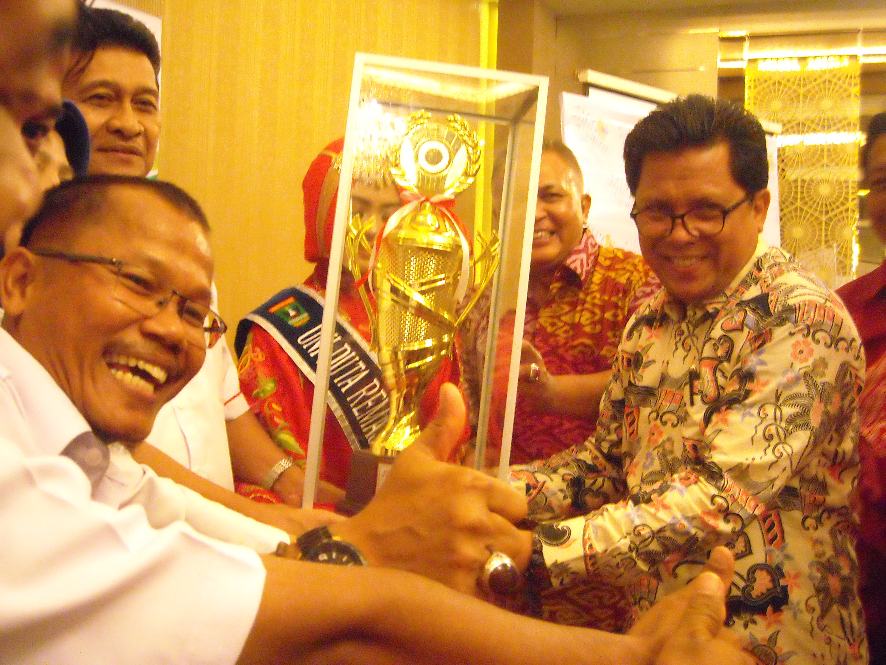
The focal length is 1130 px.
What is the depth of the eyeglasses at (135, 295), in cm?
94.5
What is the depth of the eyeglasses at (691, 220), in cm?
153.9
